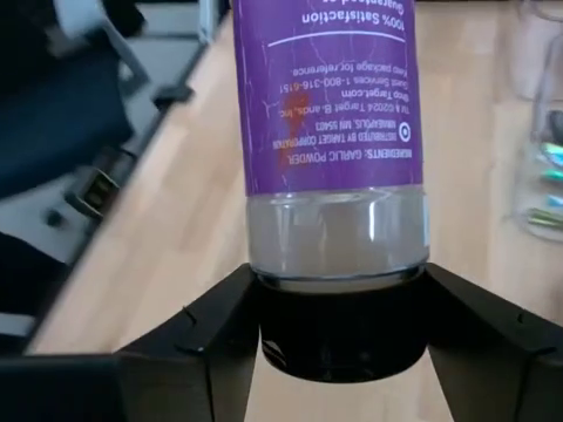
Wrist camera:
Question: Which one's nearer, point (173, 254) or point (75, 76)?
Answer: Point (173, 254)

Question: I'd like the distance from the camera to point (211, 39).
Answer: 61.9cm

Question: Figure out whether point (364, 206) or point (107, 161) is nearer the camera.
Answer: Point (364, 206)

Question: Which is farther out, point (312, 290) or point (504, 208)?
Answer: Point (504, 208)

